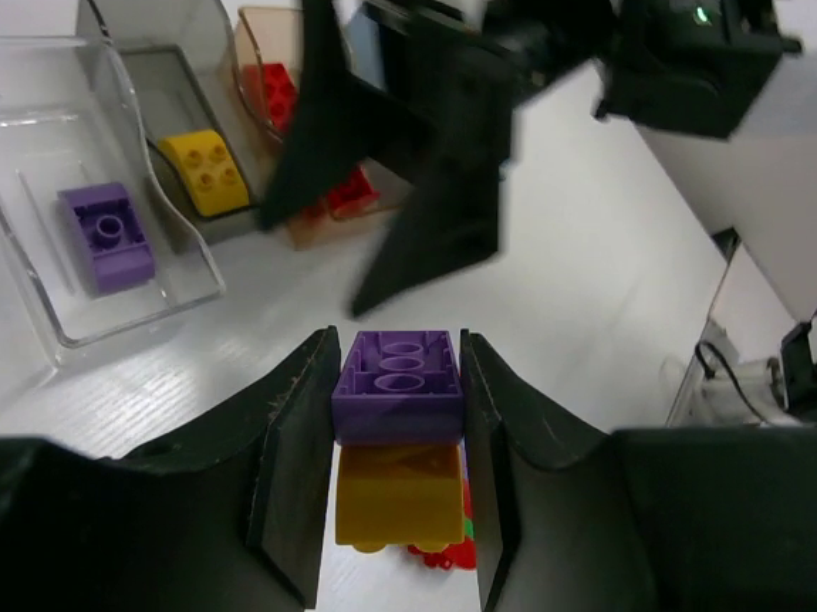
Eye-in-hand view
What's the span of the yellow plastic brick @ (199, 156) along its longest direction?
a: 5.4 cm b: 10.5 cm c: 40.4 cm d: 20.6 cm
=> a
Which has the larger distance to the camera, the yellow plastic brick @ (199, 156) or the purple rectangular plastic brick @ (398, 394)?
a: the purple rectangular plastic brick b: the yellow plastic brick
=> b
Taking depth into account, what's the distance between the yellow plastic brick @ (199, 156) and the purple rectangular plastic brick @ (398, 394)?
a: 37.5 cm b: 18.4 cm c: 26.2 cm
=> c
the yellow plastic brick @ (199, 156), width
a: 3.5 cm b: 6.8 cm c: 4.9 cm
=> a
